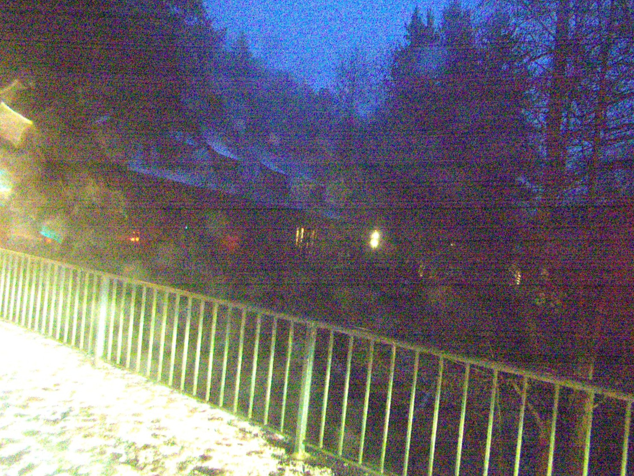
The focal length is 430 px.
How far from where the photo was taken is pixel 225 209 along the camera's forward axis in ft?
39.4

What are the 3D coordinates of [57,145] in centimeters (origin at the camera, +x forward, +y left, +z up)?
(1058, 660, 227)

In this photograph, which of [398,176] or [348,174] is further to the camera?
[398,176]

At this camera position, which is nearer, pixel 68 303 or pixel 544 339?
pixel 544 339

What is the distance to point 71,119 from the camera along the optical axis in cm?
1203

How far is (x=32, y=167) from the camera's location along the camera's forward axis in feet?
42.4

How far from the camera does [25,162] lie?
12.8 metres

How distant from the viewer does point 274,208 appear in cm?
1666

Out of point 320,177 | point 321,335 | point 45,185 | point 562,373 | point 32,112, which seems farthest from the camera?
point 320,177

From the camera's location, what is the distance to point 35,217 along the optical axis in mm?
10879

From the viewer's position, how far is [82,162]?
940 cm

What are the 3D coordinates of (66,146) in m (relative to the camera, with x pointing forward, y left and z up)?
(10.29, 6.18, 2.17)

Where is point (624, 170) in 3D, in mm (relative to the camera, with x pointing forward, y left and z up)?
(5408, -3631, 762)

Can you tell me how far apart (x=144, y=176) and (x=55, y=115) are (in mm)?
7464

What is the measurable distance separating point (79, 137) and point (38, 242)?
285 cm

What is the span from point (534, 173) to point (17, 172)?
14.0 metres

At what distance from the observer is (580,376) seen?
872 centimetres

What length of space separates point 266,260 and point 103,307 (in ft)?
17.3

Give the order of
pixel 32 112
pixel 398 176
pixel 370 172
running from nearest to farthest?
pixel 32 112, pixel 370 172, pixel 398 176

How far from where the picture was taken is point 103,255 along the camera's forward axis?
462 inches

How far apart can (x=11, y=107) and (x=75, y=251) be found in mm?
7511

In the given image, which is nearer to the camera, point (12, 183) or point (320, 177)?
point (12, 183)

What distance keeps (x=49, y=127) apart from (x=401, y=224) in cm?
1883
